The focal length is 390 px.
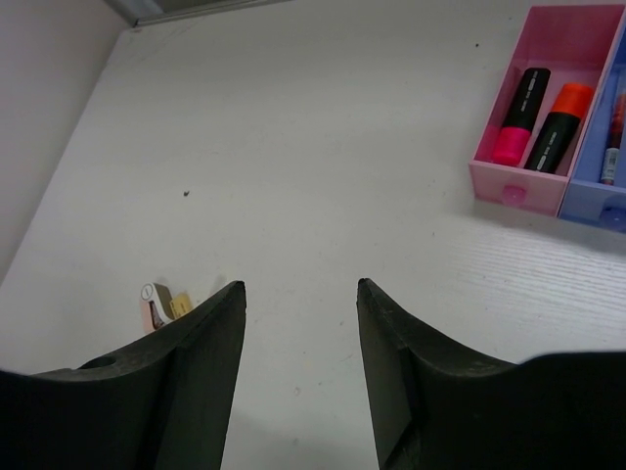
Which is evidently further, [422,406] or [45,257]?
[45,257]

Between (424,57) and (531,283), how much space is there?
29.1cm

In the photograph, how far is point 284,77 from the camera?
0.552 meters

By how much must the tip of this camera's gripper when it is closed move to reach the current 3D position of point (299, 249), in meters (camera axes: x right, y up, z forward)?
(-0.012, 0.006, 0.298)

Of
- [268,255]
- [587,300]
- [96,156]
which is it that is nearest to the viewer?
[587,300]

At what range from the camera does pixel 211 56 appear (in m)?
0.642

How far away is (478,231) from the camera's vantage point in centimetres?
37.0

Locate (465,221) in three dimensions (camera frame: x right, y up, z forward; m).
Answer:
(0.147, 0.016, 0.378)

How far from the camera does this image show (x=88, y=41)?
773 mm

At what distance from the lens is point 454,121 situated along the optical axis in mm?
417

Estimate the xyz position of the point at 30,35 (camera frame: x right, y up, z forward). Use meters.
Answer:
(-0.514, 0.365, 0.692)

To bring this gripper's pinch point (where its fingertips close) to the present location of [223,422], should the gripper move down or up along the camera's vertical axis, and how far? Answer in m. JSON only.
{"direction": "down", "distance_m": 0.035}

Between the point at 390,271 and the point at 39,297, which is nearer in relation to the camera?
the point at 390,271

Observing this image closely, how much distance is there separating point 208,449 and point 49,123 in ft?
2.783

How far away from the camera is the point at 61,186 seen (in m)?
0.709

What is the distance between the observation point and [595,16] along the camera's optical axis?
12.81 inches

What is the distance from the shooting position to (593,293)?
0.315 m

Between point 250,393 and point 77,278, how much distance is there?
0.371 m

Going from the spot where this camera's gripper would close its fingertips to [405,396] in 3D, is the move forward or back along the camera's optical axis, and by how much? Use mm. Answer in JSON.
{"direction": "back", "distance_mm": 80}

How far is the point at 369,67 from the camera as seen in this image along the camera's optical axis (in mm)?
491

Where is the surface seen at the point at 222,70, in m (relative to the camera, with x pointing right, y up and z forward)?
(-0.148, 0.267, 0.616)

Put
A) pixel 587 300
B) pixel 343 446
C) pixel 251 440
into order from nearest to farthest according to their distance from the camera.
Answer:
pixel 587 300 → pixel 343 446 → pixel 251 440

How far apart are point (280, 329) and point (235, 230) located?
146 mm

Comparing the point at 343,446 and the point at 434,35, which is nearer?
the point at 343,446

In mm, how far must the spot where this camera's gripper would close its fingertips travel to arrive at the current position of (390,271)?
259

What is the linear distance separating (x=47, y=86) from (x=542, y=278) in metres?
0.868

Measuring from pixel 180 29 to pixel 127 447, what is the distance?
2.637ft
